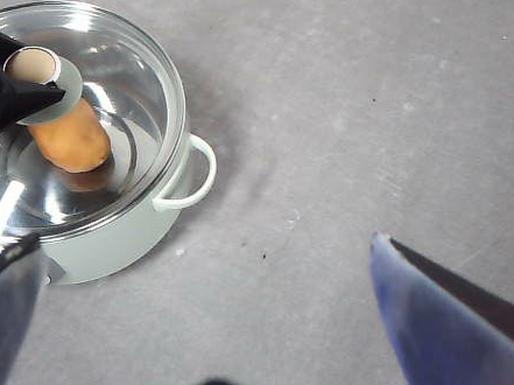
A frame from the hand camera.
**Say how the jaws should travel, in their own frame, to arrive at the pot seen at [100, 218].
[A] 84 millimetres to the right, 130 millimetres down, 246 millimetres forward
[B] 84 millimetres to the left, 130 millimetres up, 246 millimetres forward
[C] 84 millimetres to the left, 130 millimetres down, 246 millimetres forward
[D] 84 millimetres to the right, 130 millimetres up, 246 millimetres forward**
C

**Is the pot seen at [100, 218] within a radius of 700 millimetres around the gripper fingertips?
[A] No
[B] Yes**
B

